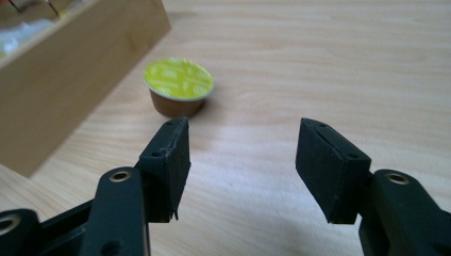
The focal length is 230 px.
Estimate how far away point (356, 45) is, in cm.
21.6
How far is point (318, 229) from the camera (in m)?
0.12
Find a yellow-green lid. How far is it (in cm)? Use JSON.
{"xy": [178, 79], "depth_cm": 17.3}
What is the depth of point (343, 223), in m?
0.08
